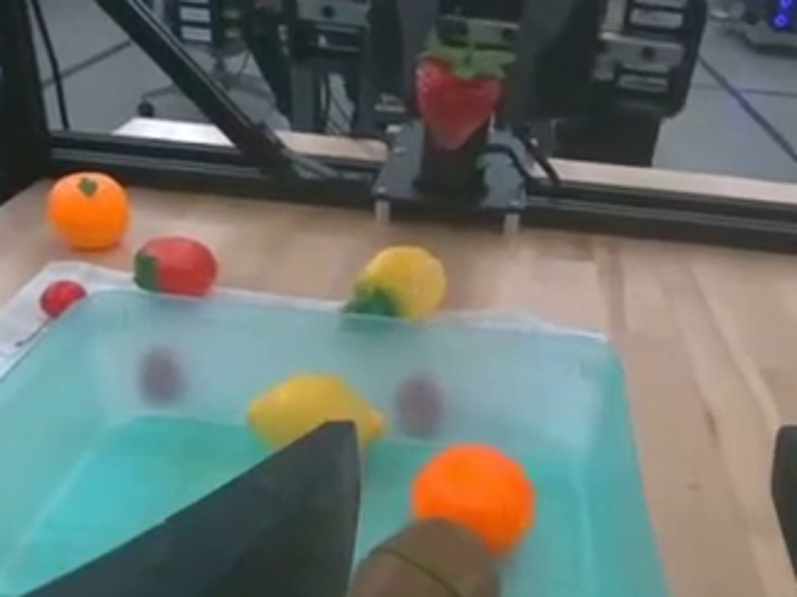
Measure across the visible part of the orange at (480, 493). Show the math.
True size ≈ 5.1 cm
Opposite edges: (423, 466), (532, 518)
Apparent size = sqrt((532 - 423)^2 + (518 - 466)^2) = 121 px
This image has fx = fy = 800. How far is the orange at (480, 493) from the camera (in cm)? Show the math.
Depth = focal length * true size / apparent size = 800 * 5.1 / 121 = 33.7 cm
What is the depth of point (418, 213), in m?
0.666
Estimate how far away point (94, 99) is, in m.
3.420
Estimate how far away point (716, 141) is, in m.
3.798
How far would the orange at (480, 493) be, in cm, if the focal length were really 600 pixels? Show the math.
Depth = focal length * true size / apparent size = 600 * 5.1 / 121 = 25.3 cm
